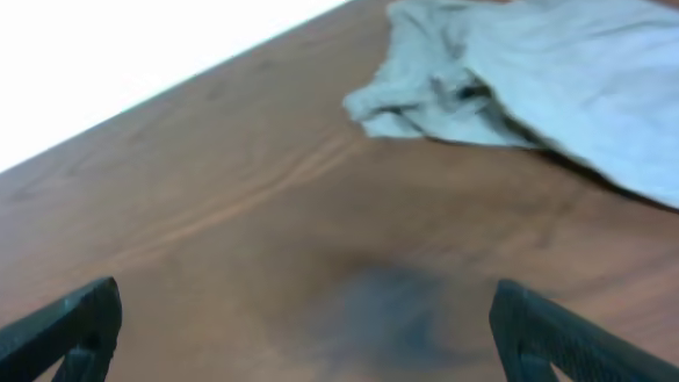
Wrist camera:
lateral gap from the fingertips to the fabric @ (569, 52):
26.4 cm to the right
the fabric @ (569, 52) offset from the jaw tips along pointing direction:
32.0 cm
